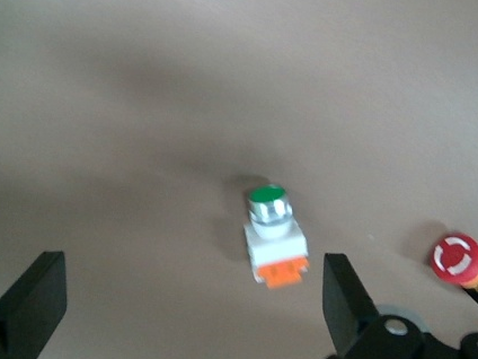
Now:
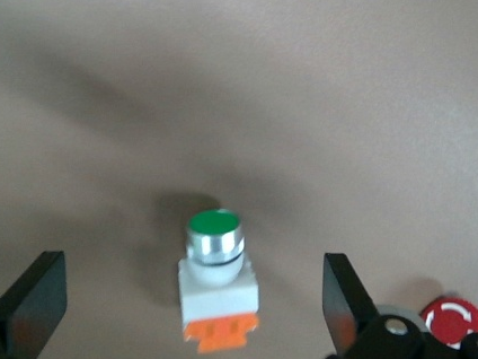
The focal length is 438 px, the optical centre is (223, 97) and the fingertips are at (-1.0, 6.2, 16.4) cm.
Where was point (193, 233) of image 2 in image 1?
[253, 202]
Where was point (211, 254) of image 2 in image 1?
[268, 216]
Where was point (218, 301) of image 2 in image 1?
[277, 250]
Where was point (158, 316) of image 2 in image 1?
[233, 268]
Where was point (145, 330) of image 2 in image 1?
[225, 280]
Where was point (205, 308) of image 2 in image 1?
[268, 255]
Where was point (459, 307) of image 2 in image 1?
[460, 240]
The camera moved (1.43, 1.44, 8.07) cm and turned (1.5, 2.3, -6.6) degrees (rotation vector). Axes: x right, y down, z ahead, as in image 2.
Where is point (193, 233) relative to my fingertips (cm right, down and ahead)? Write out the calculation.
In image 1: (253, 202)
Lens distortion: small
Corrected for the turn = (253, 202) rotated by (-1.5, -2.3, 6.6) degrees = (223, 216)
Parallax in x = 223 - 193 = 30 px
Pixels from centre = 223 - 223 = 0 px
Depth = (focal length * move right - pixels from centre * move ahead) / parallax = (438 * 1.43 - 0 * 8.07) / 30 = (626.34 - 0) / 30 = 626.34 / 30 = 20.9 cm
Right of the camera = (x - centre x) * depth / focal length = (193 - 223) * 20.9 / 438 = -1.4 cm
Down from the camera = (y - centre y) * depth / focal length = (233 - 97) * 20.9 / 438 = 6.5 cm
From the fingertips = (right, down, depth) - fingertips = (-1.4, 6.5, 20.9) - (-1.0, 6.2, 16.4) = (-0.4, 0.3, 4.5) cm
Between the fingers? no
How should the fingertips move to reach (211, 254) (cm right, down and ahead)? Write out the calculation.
In image 1: (268, 216)
Lens distortion: small
Corrected for the turn = (268, 216) rotated by (-1.5, -2.3, 6.6) degrees = (236, 231)
Parallax in x = 236 - 211 = 25 px
Pixels from centre = 236 - 223 = 13 px
Depth = (focal length * move right - pixels from centre * move ahead) / parallax = (438 * 1.43 - 13 * 8.07) / 25 = (626.34 - 104.91) / 25 = 521.43 / 25 = 20.9 cm
Right of the camera = (x - centre x) * depth / focal length = (211 - 223) * 20.9 / 438 = -0.6 cm
Down from the camera = (y - centre y) * depth / focal length = (254 - 97) * 20.9 / 438 = 7.5 cm
From the fingertips = (right, down, depth) - fingertips = (-0.6, 7.5, 20.9) - (-1.0, 6.2, 16.4) = (0.4, 1.3, 4.5) cm
Between the fingers? no
